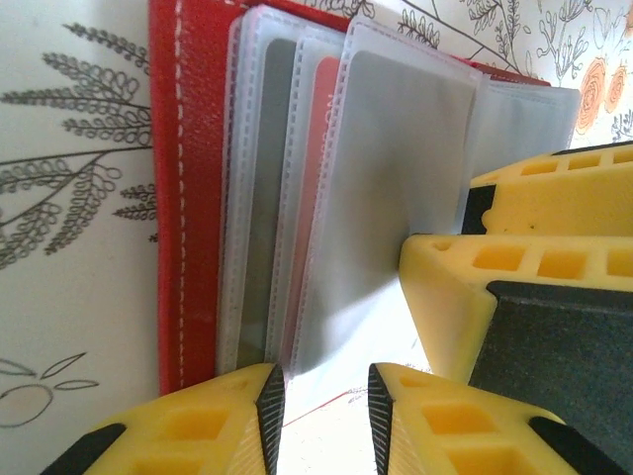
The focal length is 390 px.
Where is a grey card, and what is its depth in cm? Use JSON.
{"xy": [280, 53], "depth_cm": 6.7}
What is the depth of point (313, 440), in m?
0.126
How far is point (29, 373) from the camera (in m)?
0.065
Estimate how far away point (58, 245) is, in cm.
6.3
